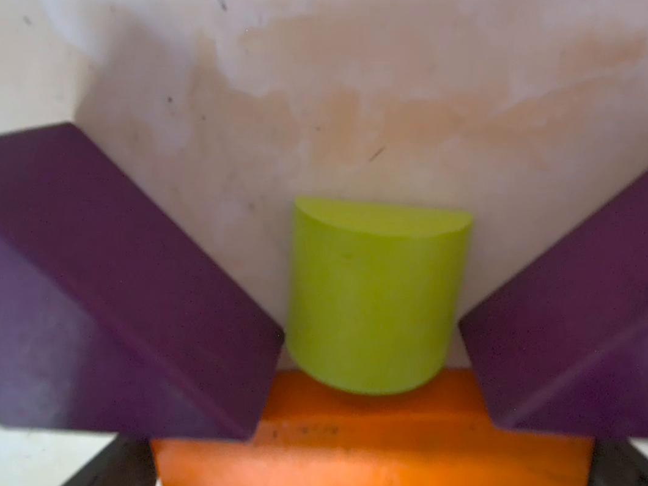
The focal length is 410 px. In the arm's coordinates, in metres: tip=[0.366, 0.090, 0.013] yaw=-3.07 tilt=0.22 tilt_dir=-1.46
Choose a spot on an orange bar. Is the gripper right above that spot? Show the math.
Orange bar: pixel (348, 462)
Going straight down, the gripper lands at: (354, 447)
Offset right in the image ~ -0.002 m
Offset up in the image ~ 0.006 m, after correcting for the viewing angle (in raw pixels, the point is below the landing spot)
Image right, in the arm's axes = (cos(yaw), sin(yaw)) = (cos(-3.07), sin(-3.07)) = (-0.997, -0.072)
Image up, in the arm's axes = (-sin(yaw), cos(yaw)) = (0.072, -0.997)
Move = offset right * image right + offset up * image up = -0.002 * (-0.997, -0.072) + 0.006 * (0.072, -0.997) = (0.002, -0.006) m
New position = tip + move = (0.366, 0.090) + (0.002, -0.006) = (0.368, 0.084) m
Length of the move = sqrt(0.002**2 + (-0.006)**2) = 0.006 m
Lined up (within 0.02 m)? 0.006 < 0.02, so yes
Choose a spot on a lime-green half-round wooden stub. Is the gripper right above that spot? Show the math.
Lime-green half-round wooden stub: pixel (377, 255)
Going straight down, the gripper lands at: (354, 447)
Offset right in the image ~ 0.004 m
Offset up in the image ~ 0.049 m
Image right, in the arm's axes = (cos(yaw), sin(yaw)) = (cos(-3.07), sin(-3.07)) = (-0.997, -0.072)
Image up, in the arm's axes = (-sin(yaw), cos(yaw)) = (0.072, -0.997)
Move = offset right * image right + offset up * image up = 0.004 * (-0.997, -0.072) + 0.049 * (0.072, -0.997) = (0.000, -0.049) m
New position = tip + move = (0.366, 0.090) + (0.000, -0.049) = (0.366, 0.041) m
Length of the move = sqrt(0.000**2 + (-0.049)**2) = 0.049 m
Lined up (within 0.02 m)? 0.049 >= 0.02, so no
